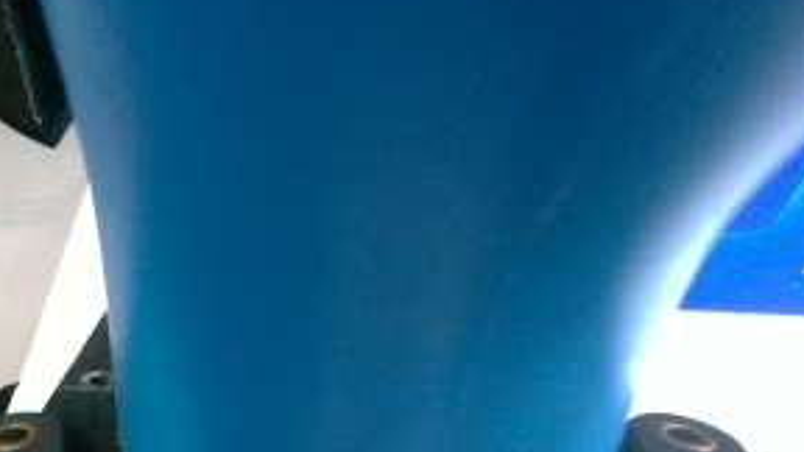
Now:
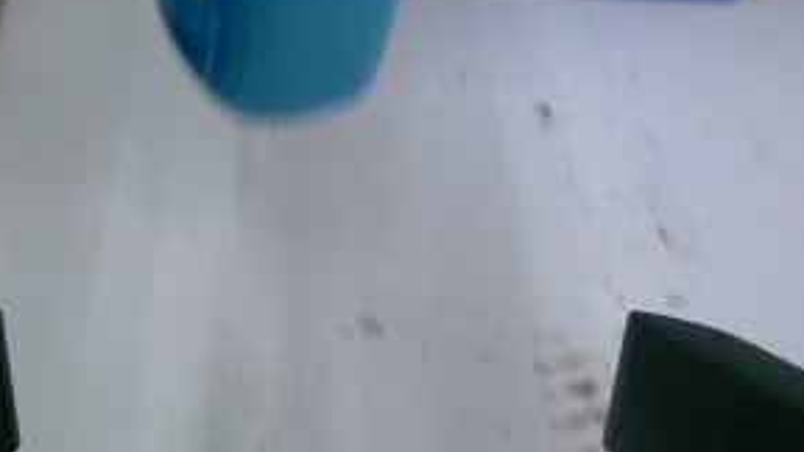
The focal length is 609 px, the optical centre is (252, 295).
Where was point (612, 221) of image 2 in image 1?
out of view
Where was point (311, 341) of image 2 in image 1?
out of view
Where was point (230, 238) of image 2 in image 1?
out of view
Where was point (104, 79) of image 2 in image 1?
hidden
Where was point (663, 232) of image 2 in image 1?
out of view
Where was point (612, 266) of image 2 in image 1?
out of view
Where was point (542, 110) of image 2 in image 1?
out of view
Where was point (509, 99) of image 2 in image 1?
hidden
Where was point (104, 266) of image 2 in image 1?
out of view
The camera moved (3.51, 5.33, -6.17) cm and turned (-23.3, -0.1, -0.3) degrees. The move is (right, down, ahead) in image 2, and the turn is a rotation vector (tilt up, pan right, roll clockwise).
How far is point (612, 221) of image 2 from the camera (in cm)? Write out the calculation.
Same point in image 1: out of view, so can't triangulate
Depth by eye ≈ 25.6 cm
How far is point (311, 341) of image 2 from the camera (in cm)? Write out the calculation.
Same point in image 1: out of view, so can't triangulate
Depth by eye ≈ 22.4 cm
